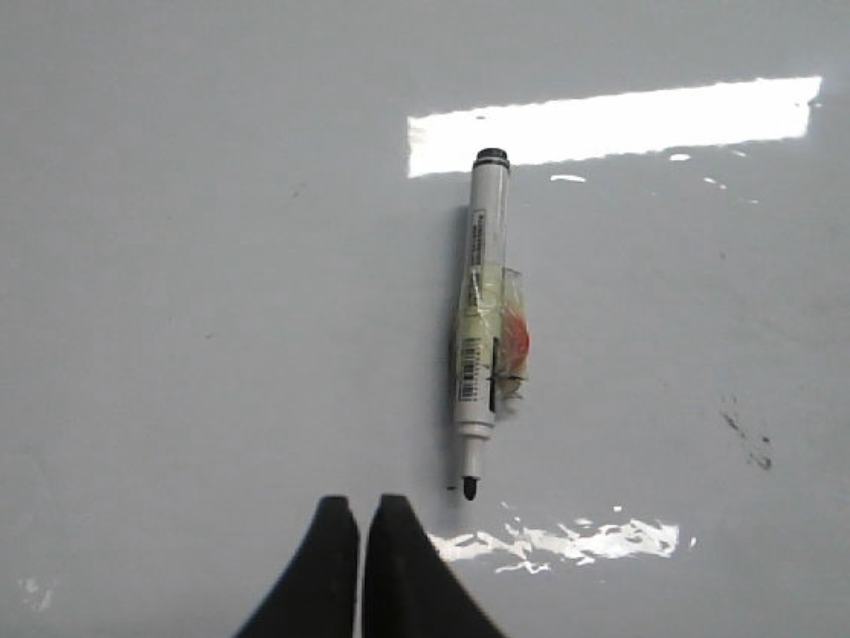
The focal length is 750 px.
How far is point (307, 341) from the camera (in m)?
0.303
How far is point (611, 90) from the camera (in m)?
0.342
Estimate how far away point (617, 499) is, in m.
0.284
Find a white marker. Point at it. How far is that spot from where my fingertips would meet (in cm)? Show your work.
Where the fingertips would meet: at (360, 549), depth ≈ 11.6 cm
White marker: at (481, 290), depth ≈ 28.6 cm
Ahead = object depth − fingertip depth = 28.6 − 11.6 = 17.0 cm
Right of the fingertips ≈ 4.6 cm
Down from the fingertips ≈ -5.0 cm
Distance = √(ahead² + right² + down²) = √(17.0² + 4.6² + (-5.0)²) = 18.3 cm
